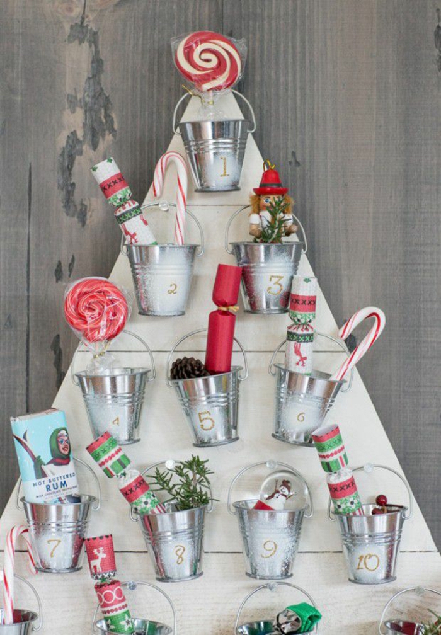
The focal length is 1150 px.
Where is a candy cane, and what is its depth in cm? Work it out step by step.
Position in the image: (179, 189)
Edge pixels: (167, 152), (183, 244)
Size in the image = sqrt((183 - 167)^2 + (244 - 152)^2) = 93 px
Actual size ≈ 11.1 cm
Depth = focal length * actual size / size in the image = 1150 * 11.1 / 93 = 137.3 cm
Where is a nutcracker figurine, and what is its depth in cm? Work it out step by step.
Position in the image: (271, 208)
Edge pixels: (268, 159), (272, 242)
Size in the image = sqrt((272 - 268)^2 + (242 - 159)^2) = 83 px
Actual size ≈ 9.7 cm
Depth = focal length * actual size / size in the image = 1150 * 9.7 / 83 = 134.4 cm
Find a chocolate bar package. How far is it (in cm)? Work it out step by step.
Position in the image: (45, 457)
Edge pixels: (34, 413), (55, 502)
Size in the image = sqrt((55 - 34)^2 + (502 - 413)^2) = 91 px
Actual size ≈ 10.7 cm
Depth = focal length * actual size / size in the image = 1150 * 10.7 / 91 = 135.2 cm
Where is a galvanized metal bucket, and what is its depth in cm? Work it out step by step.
Position in the image: (174, 540)
Edge pixels: (157, 463), (184, 580)
Size in the image = sqrt((184 - 157)^2 + (580 - 463)^2) = 120 px
Actual size ≈ 13.7 cm
Depth = focal length * actual size / size in the image = 1150 * 13.7 / 120 = 131.3 cm
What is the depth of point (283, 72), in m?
1.470
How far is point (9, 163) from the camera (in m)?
1.490
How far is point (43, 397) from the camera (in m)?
1.485
